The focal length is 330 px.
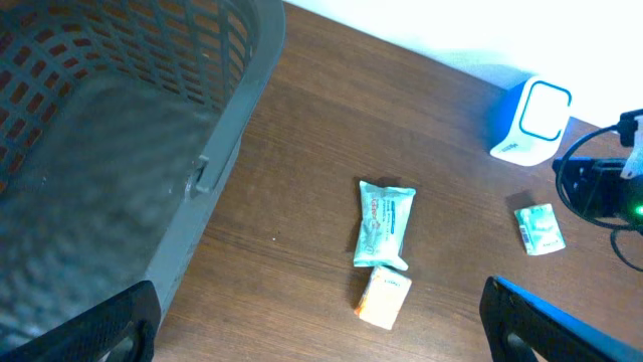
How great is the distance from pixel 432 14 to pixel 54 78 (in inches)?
21.22

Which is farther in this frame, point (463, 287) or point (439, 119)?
point (439, 119)

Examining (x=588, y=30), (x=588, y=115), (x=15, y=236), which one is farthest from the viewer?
(x=588, y=115)

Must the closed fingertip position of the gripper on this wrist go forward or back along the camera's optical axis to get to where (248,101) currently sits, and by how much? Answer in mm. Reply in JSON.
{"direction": "forward", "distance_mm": 121}

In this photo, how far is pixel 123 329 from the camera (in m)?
0.08

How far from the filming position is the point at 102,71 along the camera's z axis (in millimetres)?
467

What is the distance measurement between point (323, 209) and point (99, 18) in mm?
362

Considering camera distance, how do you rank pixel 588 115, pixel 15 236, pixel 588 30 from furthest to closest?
pixel 588 115, pixel 588 30, pixel 15 236

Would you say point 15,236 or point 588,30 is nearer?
point 15,236

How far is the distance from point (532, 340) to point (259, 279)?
1.385 feet

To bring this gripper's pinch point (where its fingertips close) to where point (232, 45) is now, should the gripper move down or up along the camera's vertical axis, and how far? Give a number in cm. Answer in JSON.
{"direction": "up", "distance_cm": 16.5}

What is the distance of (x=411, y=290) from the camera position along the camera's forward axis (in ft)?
1.62

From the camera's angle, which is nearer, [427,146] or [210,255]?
[210,255]

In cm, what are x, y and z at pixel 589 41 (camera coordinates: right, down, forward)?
(38.8, -20.4, 46.9)

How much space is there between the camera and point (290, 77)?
53.5cm

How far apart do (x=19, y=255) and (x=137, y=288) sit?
0.46 meters

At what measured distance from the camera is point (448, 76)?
23.28 inches

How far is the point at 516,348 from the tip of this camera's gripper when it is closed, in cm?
5.2

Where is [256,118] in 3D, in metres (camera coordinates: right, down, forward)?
(-0.102, -0.100, 0.510)

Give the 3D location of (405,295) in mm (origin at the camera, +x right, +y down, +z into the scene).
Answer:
(118, 160, 461)

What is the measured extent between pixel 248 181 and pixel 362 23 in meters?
0.34

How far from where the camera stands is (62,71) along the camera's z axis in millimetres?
418

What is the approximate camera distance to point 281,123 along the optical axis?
51.6 cm

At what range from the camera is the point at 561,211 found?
1.879 feet

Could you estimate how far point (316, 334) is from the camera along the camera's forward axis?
457 millimetres

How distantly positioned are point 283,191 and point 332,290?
16.1 cm

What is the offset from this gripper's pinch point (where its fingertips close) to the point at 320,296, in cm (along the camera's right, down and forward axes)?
(-0.1, 13.0, 37.4)
